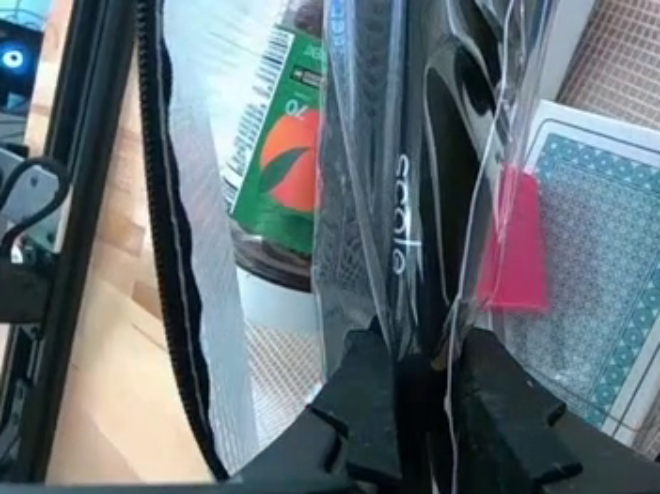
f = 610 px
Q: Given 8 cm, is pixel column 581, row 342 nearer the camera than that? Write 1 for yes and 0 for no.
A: 0
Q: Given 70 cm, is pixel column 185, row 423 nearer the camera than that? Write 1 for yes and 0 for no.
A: 1
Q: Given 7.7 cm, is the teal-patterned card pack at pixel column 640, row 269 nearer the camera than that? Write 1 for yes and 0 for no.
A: 0
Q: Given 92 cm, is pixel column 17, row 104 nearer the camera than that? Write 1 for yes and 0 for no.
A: 0
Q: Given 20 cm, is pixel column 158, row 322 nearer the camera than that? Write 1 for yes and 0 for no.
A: 0
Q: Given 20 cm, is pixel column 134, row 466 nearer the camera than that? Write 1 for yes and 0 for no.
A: 0
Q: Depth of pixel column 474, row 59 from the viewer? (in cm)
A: Pixel column 474, row 59 appears at a camera distance of 9.5 cm.
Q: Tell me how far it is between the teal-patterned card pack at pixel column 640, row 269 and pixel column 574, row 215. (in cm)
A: The teal-patterned card pack at pixel column 640, row 269 and pixel column 574, row 215 are 2.7 cm apart.
